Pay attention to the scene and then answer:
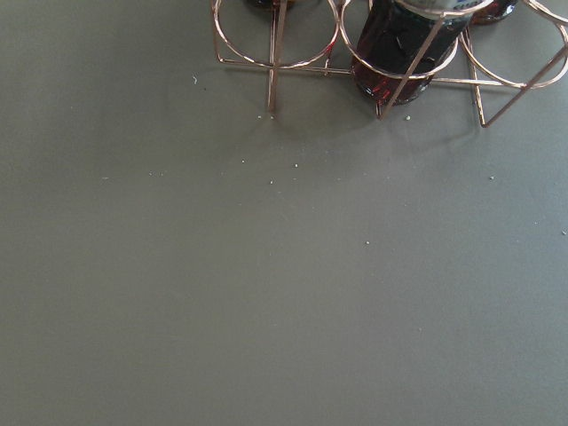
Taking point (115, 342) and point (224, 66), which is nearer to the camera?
point (115, 342)

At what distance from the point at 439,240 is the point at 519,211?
73 mm

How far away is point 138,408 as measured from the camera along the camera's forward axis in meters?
0.26

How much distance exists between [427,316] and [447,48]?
0.603 ft

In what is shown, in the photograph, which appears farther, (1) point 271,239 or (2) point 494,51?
(2) point 494,51

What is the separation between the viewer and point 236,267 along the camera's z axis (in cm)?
29.1

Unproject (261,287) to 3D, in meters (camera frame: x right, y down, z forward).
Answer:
(-0.016, 0.050, 0.289)

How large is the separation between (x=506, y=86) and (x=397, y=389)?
0.27 m

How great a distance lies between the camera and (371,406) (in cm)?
27.3

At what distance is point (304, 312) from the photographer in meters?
0.29

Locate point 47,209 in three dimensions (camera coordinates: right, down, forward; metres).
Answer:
(-0.166, -0.005, 0.290)

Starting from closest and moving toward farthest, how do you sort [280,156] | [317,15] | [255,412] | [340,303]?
1. [255,412]
2. [340,303]
3. [280,156]
4. [317,15]

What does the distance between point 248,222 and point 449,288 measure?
6.07 inches

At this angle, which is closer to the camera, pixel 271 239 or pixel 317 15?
pixel 271 239

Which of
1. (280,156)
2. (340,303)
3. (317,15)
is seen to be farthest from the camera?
(317,15)

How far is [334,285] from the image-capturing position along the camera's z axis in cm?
29.4

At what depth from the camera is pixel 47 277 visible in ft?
0.91

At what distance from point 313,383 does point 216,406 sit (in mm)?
64

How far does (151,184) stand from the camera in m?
0.30

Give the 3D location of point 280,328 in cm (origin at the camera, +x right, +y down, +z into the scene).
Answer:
(-0.2, 7.7, 28.2)

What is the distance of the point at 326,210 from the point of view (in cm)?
31.0

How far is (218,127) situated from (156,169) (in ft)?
0.19

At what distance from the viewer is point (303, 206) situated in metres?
0.31
